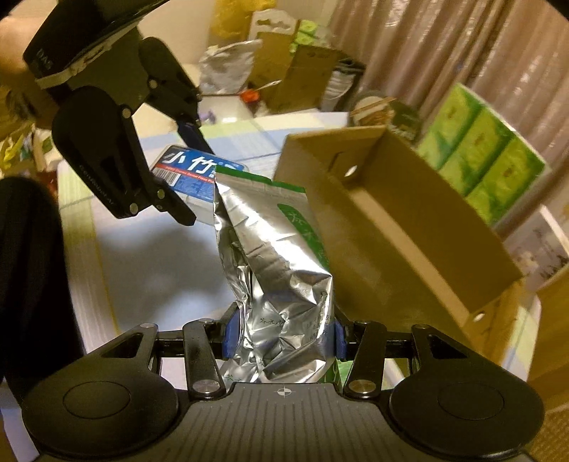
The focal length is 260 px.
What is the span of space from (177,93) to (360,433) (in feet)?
0.831

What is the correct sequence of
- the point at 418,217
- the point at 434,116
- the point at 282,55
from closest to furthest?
the point at 418,217 → the point at 282,55 → the point at 434,116

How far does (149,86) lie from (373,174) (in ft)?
1.218

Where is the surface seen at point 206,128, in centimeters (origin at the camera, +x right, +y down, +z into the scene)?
(-14.3, -22.2, 45.0)

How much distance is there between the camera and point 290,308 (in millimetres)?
111

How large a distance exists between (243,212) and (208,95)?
3.229 ft

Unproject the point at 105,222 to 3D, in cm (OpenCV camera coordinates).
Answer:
(-22.2, -3.1, 28.0)

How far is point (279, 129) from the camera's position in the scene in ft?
1.674

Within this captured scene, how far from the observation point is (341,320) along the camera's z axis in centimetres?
10.8

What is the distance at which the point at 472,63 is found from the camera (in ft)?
2.777

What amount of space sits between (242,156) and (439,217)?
0.329m

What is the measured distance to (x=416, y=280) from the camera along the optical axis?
201 mm

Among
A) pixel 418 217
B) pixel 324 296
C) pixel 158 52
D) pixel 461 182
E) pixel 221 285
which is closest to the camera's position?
pixel 324 296

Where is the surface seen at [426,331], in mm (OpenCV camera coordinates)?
(50, 29, 81)

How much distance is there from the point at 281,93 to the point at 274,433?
4.273 feet

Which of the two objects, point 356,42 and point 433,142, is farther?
point 356,42

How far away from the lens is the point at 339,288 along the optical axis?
0.937ft

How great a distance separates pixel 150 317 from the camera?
23.7 centimetres

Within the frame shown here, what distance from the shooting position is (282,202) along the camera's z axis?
137 millimetres

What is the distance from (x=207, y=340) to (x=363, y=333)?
5.2 centimetres

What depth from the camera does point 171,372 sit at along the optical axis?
213mm

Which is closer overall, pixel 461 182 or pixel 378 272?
pixel 378 272

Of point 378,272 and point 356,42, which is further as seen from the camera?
point 356,42
